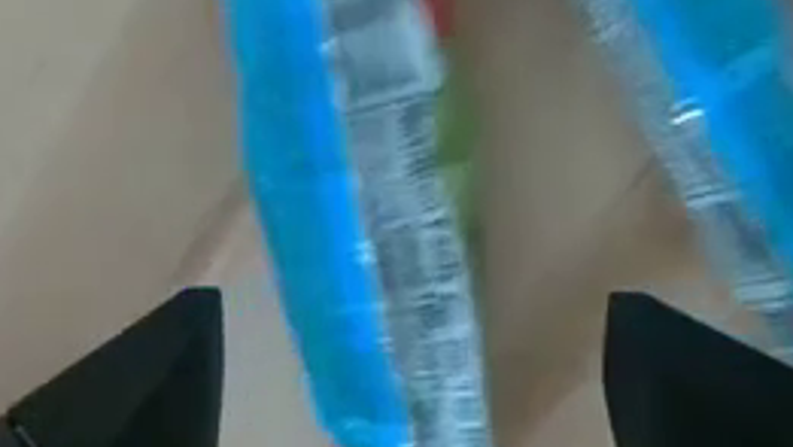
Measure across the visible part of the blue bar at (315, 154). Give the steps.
Actual size ≈ 3.0 cm
Endpoints: (245, 164), (443, 136)
Size in the image = sqrt((443 - 245)^2 + (164 - 136)^2) = 200 px
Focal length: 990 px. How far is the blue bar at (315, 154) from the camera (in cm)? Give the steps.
Distance = focal length * actual size / size in the image = 990 * 3.0 / 200 = 14.8 cm
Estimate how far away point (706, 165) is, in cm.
14.7
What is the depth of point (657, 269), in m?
0.174
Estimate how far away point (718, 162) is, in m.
0.146
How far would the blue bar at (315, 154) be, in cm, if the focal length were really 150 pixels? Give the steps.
Distance = focal length * actual size / size in the image = 150 * 3.0 / 200 = 2.2 cm
